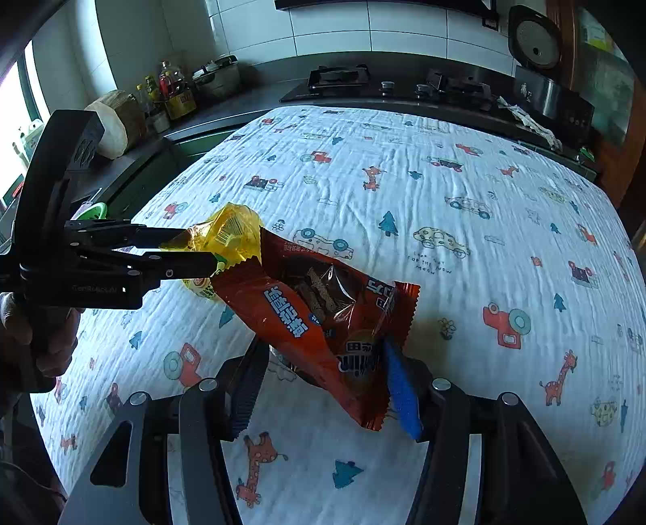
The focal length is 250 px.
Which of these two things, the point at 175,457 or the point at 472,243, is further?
the point at 472,243

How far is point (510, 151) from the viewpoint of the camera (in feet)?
0.96

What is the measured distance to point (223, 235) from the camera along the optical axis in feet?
0.52

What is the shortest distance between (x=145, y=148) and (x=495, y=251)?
0.99m

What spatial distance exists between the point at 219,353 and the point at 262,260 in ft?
0.27

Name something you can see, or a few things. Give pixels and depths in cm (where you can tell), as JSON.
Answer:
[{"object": "orange-red wafer wrapper", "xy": [323, 306], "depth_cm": 11.5}, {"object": "rice cooker", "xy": [537, 48]}, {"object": "stove", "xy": [363, 81], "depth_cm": 61.6}]

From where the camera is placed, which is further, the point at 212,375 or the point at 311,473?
the point at 212,375

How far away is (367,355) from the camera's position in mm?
105

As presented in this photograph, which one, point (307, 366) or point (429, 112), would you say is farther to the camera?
point (429, 112)

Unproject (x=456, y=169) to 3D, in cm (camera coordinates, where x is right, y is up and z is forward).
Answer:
(17.0, 13.2, 26.0)

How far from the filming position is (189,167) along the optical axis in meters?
0.36

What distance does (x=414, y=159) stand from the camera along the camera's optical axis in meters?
0.28

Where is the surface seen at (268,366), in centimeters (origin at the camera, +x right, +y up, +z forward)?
(-3.5, -6.0, 15.3)

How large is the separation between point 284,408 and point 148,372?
121 mm

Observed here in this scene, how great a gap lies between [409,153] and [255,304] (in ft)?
0.96

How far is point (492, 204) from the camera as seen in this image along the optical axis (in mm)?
217

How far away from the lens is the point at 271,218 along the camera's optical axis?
238 mm

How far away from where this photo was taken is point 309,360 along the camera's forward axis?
0.321ft
